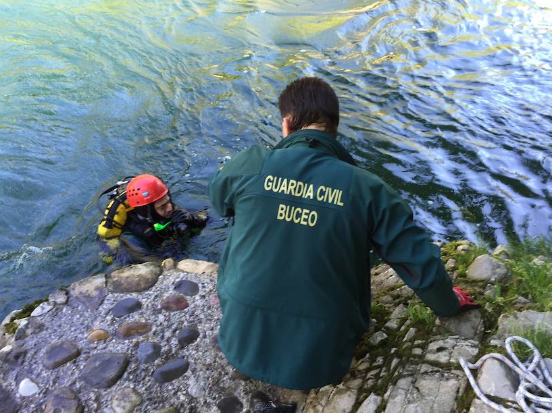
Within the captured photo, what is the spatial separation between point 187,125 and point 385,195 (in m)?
6.20

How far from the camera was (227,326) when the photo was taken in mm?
2877

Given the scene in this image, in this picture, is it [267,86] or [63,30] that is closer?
[267,86]

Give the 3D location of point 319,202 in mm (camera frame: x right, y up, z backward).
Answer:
(232, 20, -2540)

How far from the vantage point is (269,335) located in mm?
2710

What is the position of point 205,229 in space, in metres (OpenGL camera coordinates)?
(-0.90, -0.30, -6.09)

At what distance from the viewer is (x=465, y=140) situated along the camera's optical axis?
7241mm

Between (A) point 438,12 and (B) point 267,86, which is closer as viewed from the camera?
(B) point 267,86

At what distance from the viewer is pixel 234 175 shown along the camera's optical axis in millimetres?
2774

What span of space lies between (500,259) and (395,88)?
5.79m

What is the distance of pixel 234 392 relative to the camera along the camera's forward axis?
329 centimetres

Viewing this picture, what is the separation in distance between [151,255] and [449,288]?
3687mm

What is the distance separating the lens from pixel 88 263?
571 centimetres

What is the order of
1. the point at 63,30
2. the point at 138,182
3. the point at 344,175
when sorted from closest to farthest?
the point at 344,175
the point at 138,182
the point at 63,30

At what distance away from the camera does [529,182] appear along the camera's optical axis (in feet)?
20.7

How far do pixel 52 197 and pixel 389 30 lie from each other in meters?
8.50

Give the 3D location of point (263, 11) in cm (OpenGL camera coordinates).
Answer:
(-35, 526, -1299)

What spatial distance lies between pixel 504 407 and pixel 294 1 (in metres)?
13.4

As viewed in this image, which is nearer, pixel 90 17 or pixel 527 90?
pixel 527 90

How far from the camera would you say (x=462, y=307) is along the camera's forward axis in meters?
3.04

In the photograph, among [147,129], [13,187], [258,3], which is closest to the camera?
[13,187]

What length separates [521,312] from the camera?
3.03 meters

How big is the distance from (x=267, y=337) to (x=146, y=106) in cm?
696
